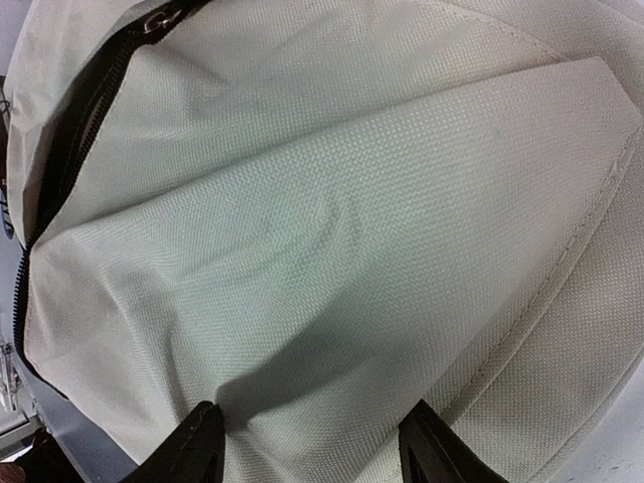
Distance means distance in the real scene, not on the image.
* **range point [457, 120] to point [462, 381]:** 65 mm.
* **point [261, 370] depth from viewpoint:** 86 mm.
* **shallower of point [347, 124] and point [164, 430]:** Point [347, 124].
